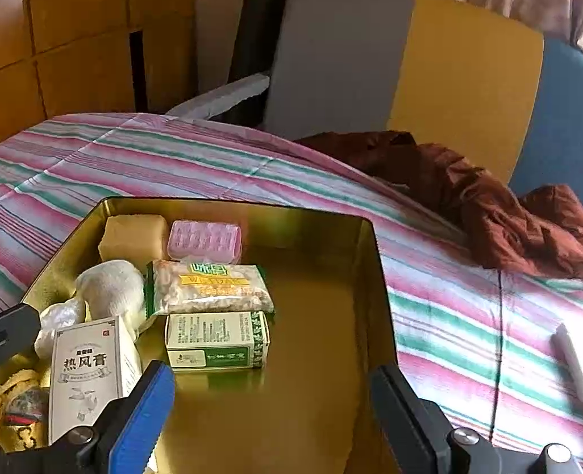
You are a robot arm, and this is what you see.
[request] Can you tell how far the green-and-white box at (217, 340) is from the camera, in inches? Just the number.
[reply] 8.7
[request] Report the depth value at the gold tin box at (325, 443). Answer in inches. Just the number.
[reply] 8.0
[request] Can you tell me whether the pink blister pack at (204, 240) or the brown garment at (496, 209) is closer to the camera?
[reply] pink blister pack
[request] Who's farther from the camera here, the spot at (490, 459) or the spot at (237, 291)?
[reply] spot at (237, 291)
[request] How much is the distance from the snack packet at (209, 286) to the brown garment at (496, 209), in inches? Just the number.
[reply] 12.8
[request] depth of the snack packet at (209, 286)
Answer in inches. Just the number.
[reply] 10.1
